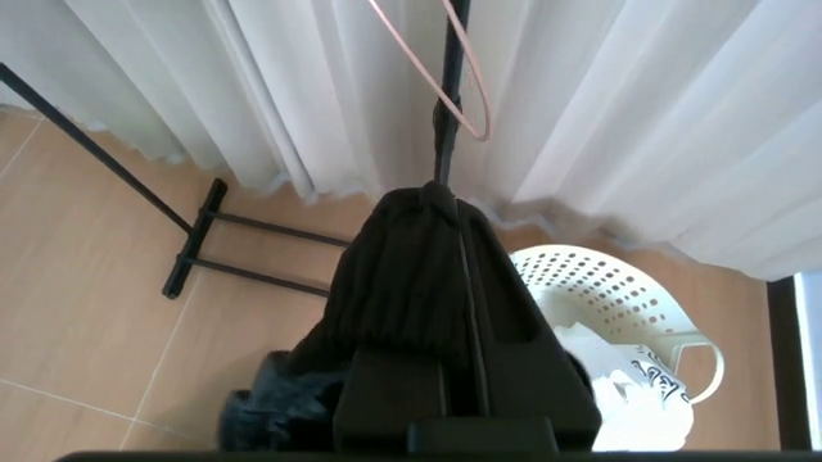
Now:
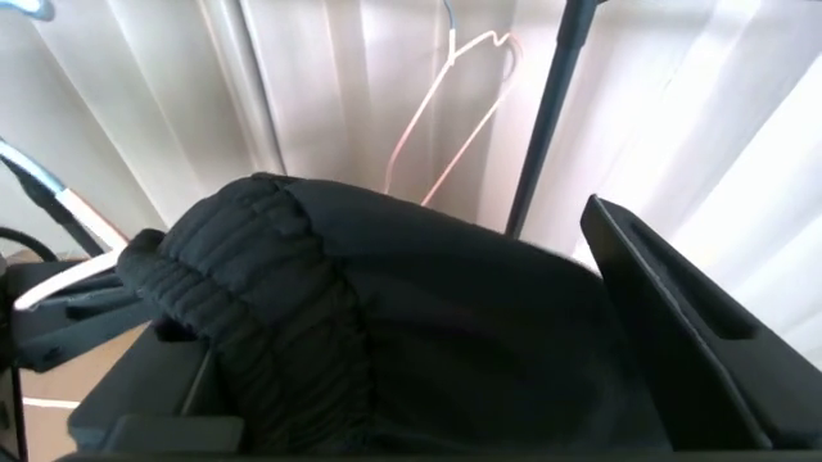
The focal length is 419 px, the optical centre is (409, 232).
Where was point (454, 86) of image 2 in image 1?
out of view
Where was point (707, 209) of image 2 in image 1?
[734, 61]
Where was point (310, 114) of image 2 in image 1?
out of view
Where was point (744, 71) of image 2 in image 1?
out of view
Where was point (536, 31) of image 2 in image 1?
out of view
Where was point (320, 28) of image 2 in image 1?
out of view
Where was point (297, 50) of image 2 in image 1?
out of view
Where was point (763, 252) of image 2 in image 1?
[795, 120]
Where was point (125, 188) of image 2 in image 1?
[78, 30]
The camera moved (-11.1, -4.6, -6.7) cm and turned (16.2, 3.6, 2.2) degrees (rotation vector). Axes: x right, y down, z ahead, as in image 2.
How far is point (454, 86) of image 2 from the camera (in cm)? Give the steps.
Match in image 1: out of view, so can't triangulate
Depth ≈ 67.4 cm
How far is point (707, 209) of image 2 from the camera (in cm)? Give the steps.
Match in image 1: (734, 61)
Lens distortion: small
Without the rotation = (734, 61) rotated by (-16.2, -3.6, -2.2) degrees = (669, 182)
Shift in x = 669 − 707 = -38 px
Pixels from centre = 669 − 409 = 260 px
Depth = (focal length × move right − pixels from centre × move ahead) / shift = (419 × (-11.1) − 260 × (-6.7)) / (-38) = (-4650.9 − (-1742)) / (-38) = -2908.9 / (-38) = 76.5 cm
